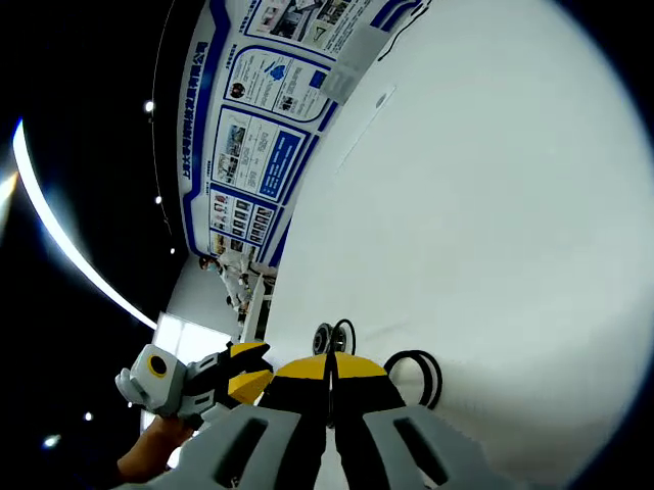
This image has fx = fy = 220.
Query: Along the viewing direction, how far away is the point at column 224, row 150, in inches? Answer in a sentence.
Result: The point at column 224, row 150 appears at a camera distance of 86.6 in.
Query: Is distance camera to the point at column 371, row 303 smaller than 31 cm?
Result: yes
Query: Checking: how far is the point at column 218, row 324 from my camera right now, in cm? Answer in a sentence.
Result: The distance from the camera to the point at column 218, row 324 is 364.6 cm.
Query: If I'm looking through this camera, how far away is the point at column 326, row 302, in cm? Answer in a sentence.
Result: The z-distance from the camera to the point at column 326, row 302 is 28.0 cm.
